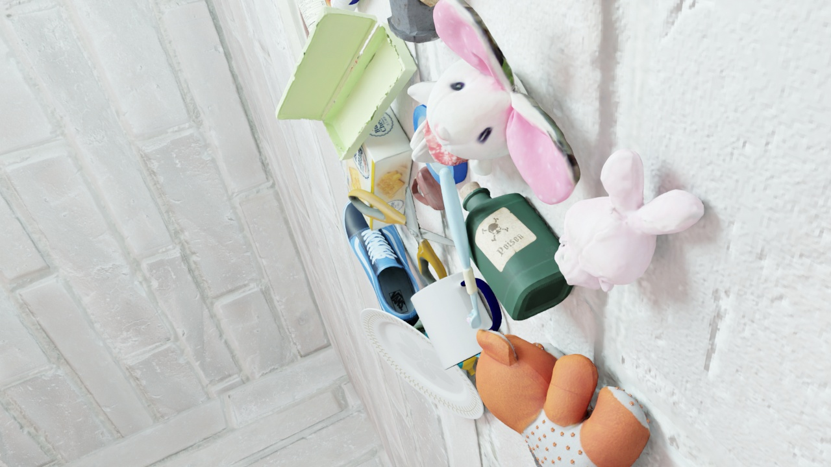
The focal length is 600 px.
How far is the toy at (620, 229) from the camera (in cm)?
37.8
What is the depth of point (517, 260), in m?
0.49
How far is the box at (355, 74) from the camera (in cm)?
70.8
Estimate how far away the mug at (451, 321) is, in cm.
72.3
